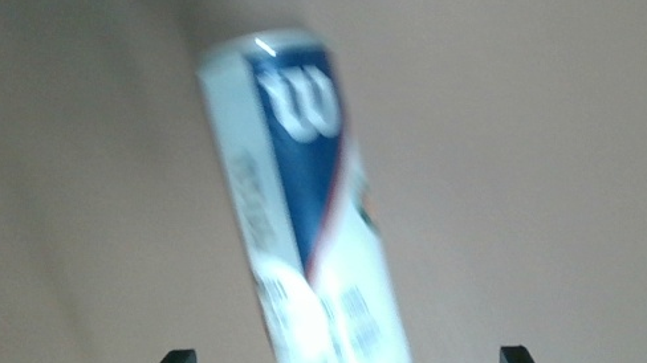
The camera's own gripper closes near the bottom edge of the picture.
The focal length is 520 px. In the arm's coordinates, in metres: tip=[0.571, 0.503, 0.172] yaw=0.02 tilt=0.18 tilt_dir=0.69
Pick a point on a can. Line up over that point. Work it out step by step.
Can: at (288, 147)
Going straight down, the gripper lands at: (333, 286)
Gap right in the image ≈ -0.022 m
Gap up in the image ≈ 0.070 m
Image right, in the arm's axes = (cos(yaw), sin(yaw)) = (cos(0.02), sin(0.02)) = (1.000, 0.020)
Image up, in the arm's axes = (-sin(yaw), cos(yaw)) = (-0.020, 1.000)
Move = gap right * image right + gap up * image up = -0.022 * (1.000, 0.020) + 0.070 * (-0.020, 1.000) = (-0.023, 0.070) m
Target = tip + move = (0.571, 0.503) + (-0.023, 0.070) = (0.548, 0.573) m
Length of the move = sqrt((-0.023)^2 + 0.070^2) = 0.074 m
Lined up already (within 0.02 m)? 0.074 >= 0.02, so no
